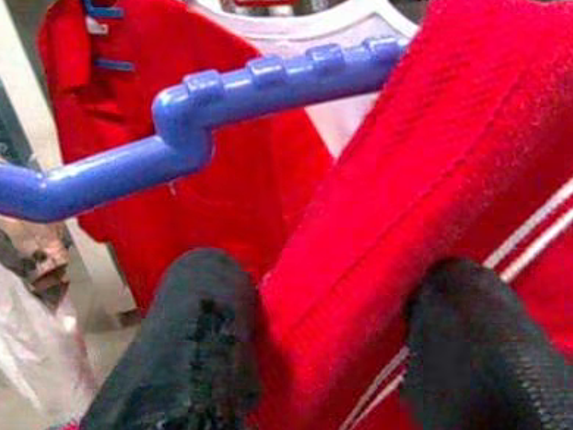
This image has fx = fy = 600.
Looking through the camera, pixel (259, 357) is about 91 millimeters away.
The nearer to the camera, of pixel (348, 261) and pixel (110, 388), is pixel (110, 388).
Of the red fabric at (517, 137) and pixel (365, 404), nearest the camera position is the red fabric at (517, 137).
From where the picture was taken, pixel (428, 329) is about 80 millimeters away.
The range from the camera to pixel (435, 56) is 87 millimeters.
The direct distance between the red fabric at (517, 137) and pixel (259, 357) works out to 50 millimeters.
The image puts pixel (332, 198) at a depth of 95 millimeters.
